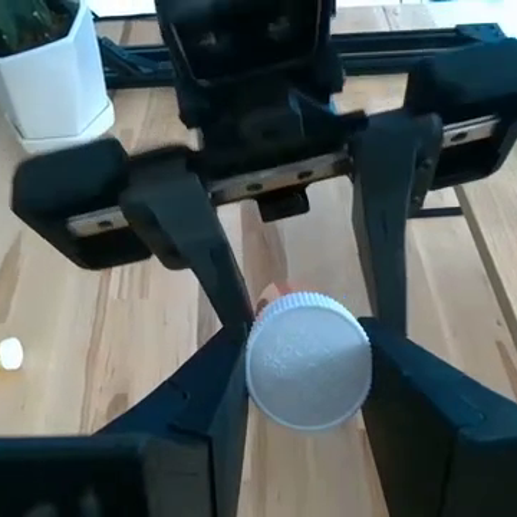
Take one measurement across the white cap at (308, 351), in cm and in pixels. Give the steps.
Actual size ≈ 2.7 cm
Edge pixels: (308, 293), (308, 430)
Apparent size = 430 - 293 = 137 px
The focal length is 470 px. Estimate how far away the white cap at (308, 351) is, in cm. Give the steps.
Distance = focal length · actual size / apparent size = 470 · 2.7 / 137 = 9.3 cm
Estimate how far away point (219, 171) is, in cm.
17.4
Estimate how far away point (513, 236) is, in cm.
29.9
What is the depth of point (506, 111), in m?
0.18
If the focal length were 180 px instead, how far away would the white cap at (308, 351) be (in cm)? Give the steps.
Distance = focal length · actual size / apparent size = 180 · 2.7 / 137 = 3.5 cm
